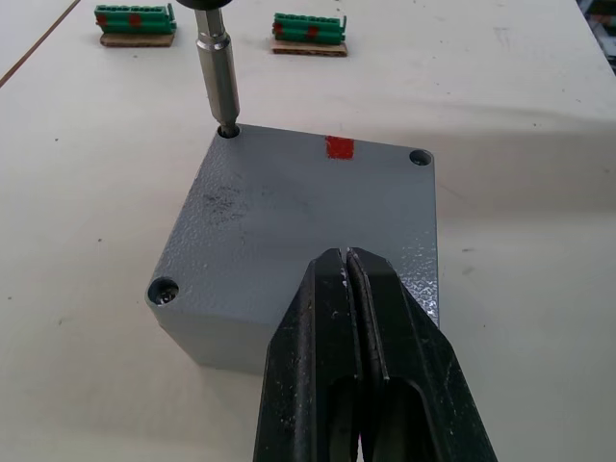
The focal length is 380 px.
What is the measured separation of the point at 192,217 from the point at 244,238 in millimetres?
17

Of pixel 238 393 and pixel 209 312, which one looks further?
pixel 238 393

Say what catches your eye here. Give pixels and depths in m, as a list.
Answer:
- lid (289, 207): 0.115 m

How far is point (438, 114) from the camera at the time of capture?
0.750 feet

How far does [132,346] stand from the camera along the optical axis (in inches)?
5.55

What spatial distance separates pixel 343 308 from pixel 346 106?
0.181m

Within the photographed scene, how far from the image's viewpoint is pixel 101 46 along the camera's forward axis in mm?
244

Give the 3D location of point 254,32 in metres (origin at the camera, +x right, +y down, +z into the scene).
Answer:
(-0.037, -0.139, 0.264)

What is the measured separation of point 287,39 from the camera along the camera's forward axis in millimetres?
253

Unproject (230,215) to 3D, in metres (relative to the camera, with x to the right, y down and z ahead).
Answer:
(-0.023, -0.005, 0.112)

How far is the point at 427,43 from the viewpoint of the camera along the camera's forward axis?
272 millimetres

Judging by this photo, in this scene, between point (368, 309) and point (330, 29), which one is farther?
point (330, 29)

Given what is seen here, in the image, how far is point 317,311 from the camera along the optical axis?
0.069 metres

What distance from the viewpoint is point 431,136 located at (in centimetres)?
21.7

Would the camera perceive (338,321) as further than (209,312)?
No

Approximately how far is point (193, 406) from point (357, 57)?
0.230 metres

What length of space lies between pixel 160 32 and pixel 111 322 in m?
0.196

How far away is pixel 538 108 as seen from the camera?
0.787ft
